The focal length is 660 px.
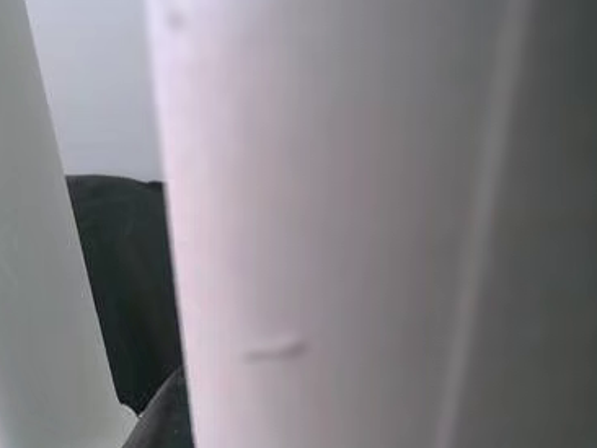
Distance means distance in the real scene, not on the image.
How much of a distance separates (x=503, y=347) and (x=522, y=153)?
14 mm

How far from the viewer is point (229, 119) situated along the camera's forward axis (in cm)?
5.1

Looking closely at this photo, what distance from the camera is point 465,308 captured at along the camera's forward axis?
46 millimetres

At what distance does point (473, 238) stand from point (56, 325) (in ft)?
0.468

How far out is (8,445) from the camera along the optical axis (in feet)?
0.550

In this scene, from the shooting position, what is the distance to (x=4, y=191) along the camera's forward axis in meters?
0.153

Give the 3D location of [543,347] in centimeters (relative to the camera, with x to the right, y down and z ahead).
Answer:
(1.7, 0.9, 4.5)

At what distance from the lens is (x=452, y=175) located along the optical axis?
4.4cm

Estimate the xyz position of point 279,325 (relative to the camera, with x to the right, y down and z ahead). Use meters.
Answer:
(-0.001, 0.008, 0.052)

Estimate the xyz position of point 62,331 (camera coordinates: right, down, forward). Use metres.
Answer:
(-0.059, 0.027, 0.167)

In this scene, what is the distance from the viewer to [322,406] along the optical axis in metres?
0.052

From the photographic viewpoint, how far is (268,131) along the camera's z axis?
0.049 meters

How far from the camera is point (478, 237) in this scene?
44 millimetres

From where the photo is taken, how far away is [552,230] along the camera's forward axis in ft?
0.141

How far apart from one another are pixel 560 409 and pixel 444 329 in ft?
0.035

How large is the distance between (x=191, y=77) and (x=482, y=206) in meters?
0.024
